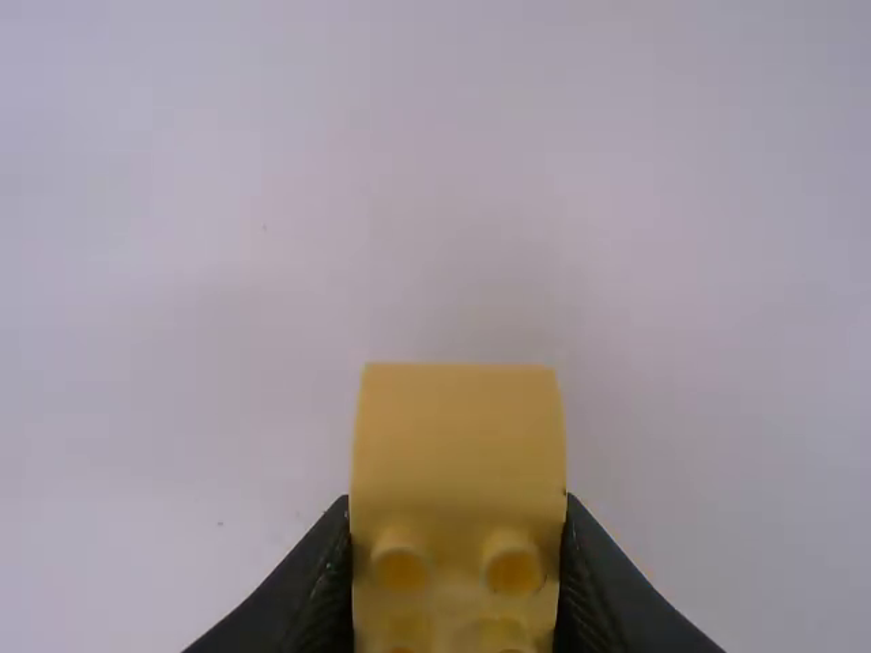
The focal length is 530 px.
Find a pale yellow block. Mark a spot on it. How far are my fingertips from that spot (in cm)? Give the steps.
Where the fingertips would meet: at (449, 524), depth ≈ 9.5 cm
Pale yellow block: at (457, 479), depth ≈ 7.9 cm
Forward = object depth - fingertip depth = 7.9 - 9.5 = -1.6 cm
Right of the fingertips ≈ 0.1 cm
Down from the fingertips ≈ -1.3 cm
Straight-line distance = sqrt(forward^2 + right^2 + down^2) = sqrt((-1.6)^2 + 0.1^2 + (-1.3)^2) = 2.1 cm
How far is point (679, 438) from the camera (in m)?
0.175
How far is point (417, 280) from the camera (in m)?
0.181
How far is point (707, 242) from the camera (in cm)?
16.7
